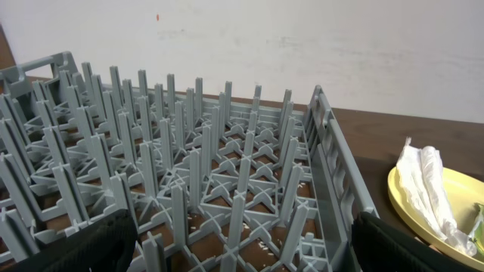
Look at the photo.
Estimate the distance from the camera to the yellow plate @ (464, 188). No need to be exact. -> 0.38 m
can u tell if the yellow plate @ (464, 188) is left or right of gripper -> right
